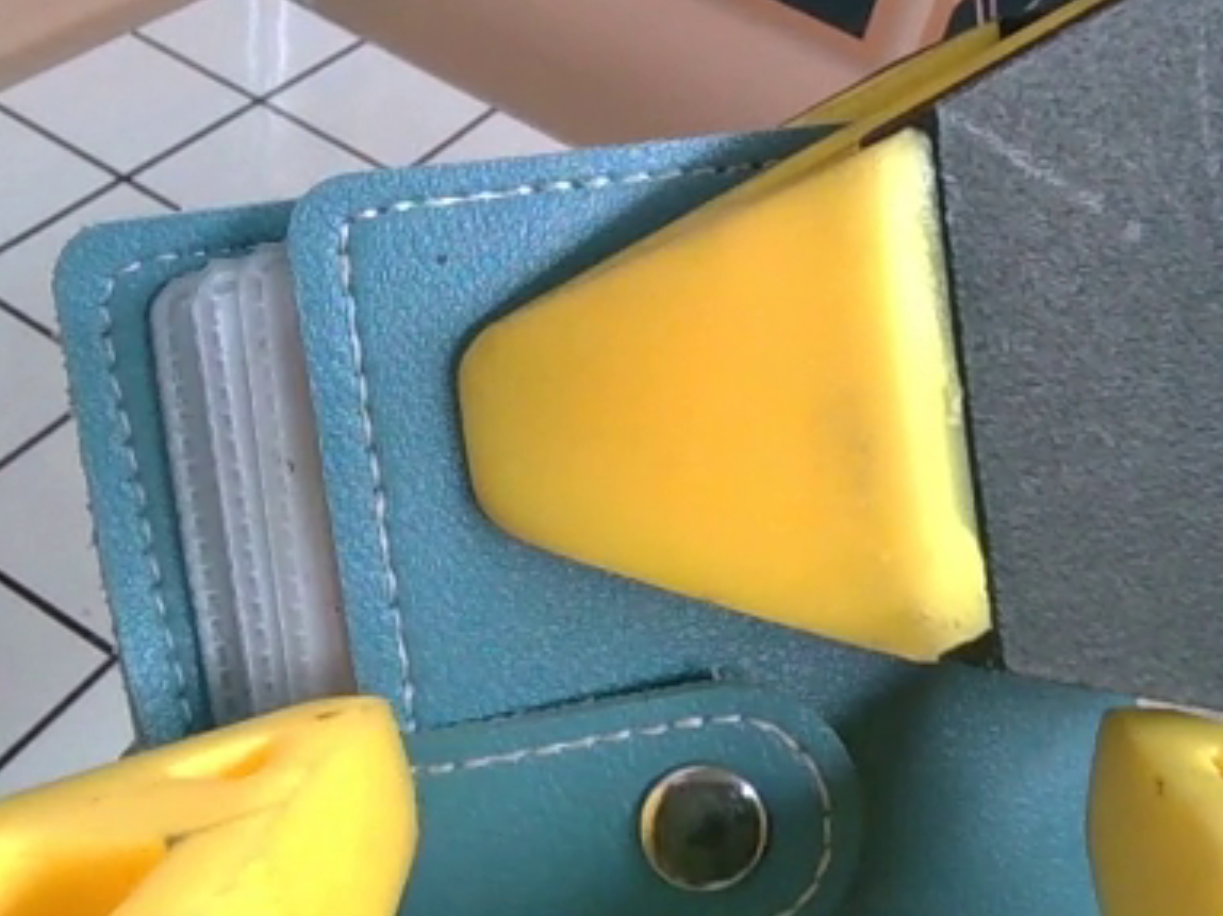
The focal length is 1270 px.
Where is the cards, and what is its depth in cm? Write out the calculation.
Location: (253, 458)
Edge pixels: (172, 495), (321, 472)
Span in the image = √((321 - 172)² + (495 - 472)²) = 151 px
Actual span ≈ 1.2 cm
Depth = focal length · actual span / span in the image = 1270 · 1.2 / 151 = 10.1 cm
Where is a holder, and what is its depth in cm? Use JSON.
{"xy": [397, 553], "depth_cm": 9.3}
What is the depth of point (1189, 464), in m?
0.084
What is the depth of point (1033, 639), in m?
0.081
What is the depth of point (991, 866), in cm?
10.3
